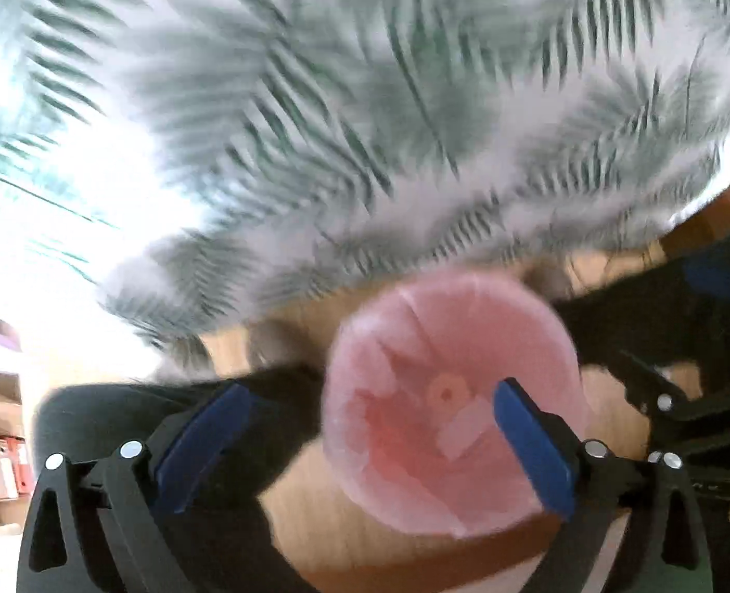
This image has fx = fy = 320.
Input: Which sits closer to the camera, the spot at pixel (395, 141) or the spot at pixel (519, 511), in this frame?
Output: The spot at pixel (395, 141)
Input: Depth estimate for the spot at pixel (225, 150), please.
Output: 12.4 cm
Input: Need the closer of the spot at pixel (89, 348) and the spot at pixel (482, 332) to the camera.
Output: The spot at pixel (89, 348)
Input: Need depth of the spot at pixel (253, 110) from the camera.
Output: 10.8 cm
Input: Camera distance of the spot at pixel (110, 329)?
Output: 23.0 cm
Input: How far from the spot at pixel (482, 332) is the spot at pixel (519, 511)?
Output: 25.9 cm
